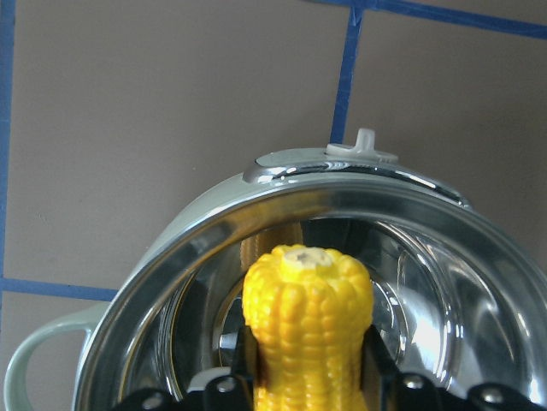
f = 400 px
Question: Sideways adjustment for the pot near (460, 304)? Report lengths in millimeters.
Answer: right by 99 mm

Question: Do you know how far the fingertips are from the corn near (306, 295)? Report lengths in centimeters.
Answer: 3.4 cm

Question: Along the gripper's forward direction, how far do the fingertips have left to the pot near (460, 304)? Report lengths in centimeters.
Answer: 7.6 cm

